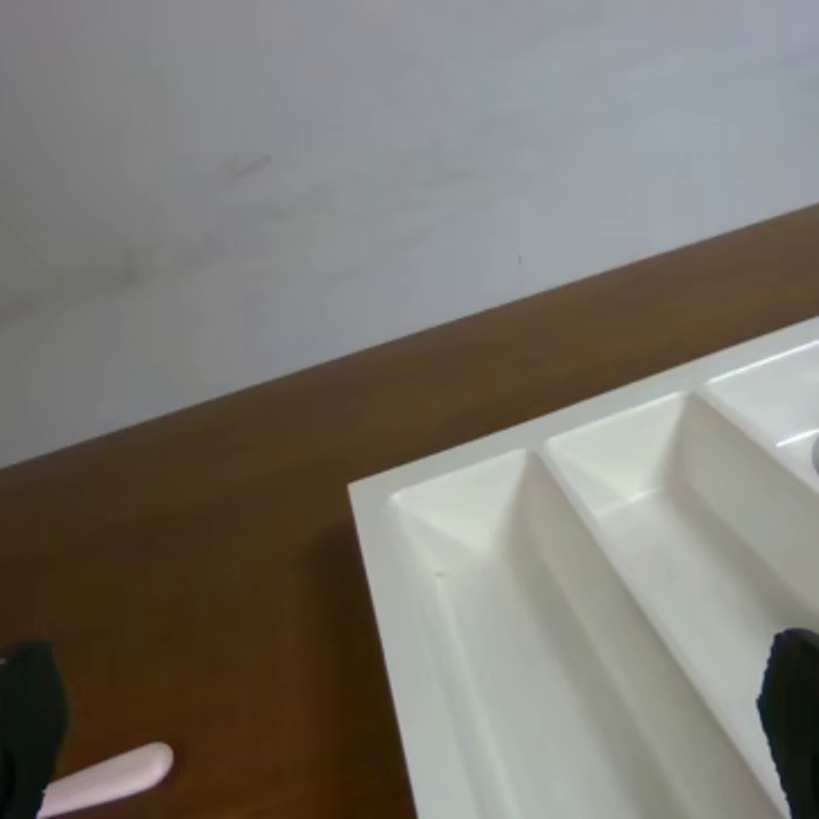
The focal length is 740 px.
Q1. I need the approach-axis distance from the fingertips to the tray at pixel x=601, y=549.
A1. Approximately 173 millimetres.

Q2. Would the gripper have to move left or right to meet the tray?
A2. Right.

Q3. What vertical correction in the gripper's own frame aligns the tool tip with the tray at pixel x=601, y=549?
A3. 109 millimetres down.

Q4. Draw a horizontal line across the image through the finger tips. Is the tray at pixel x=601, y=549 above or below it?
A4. Above.

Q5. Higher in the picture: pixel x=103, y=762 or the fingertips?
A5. The fingertips.

